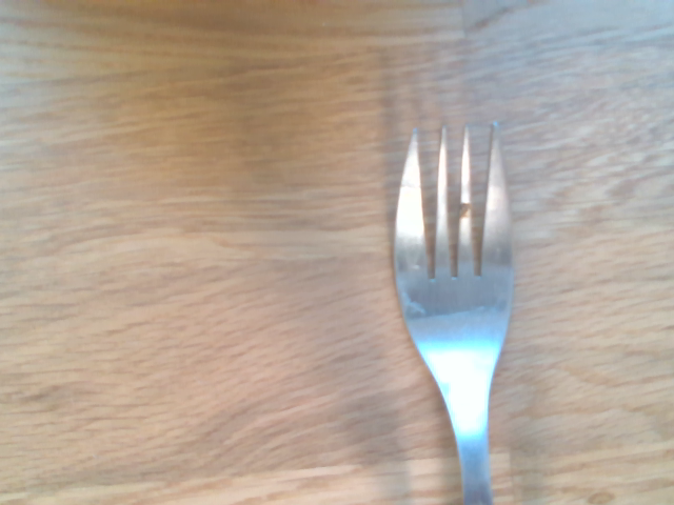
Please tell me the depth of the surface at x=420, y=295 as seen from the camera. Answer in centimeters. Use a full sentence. In camera coordinates, the surface at x=420, y=295 has a depth of 15 centimeters.
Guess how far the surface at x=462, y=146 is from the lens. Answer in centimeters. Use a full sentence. The surface at x=462, y=146 has a depth from the camera of 15 centimeters.
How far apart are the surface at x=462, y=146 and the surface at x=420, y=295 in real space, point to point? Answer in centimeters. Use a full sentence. In the real scene, the surface at x=462, y=146 and the surface at x=420, y=295 are separated by 4 centimeters, point to point.
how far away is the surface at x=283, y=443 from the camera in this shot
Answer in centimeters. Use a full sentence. The camera is separated from the surface at x=283, y=443 by 15 centimeters.
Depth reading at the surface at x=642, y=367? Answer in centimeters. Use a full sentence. Looking through the camera, the surface at x=642, y=367 is about 15 centimeters away.
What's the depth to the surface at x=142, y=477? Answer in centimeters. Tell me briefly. The camera depth at the surface at x=142, y=477 is 15 centimeters.
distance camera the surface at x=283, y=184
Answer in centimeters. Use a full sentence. The camera sees the surface at x=283, y=184 at a depth of 15 centimeters.
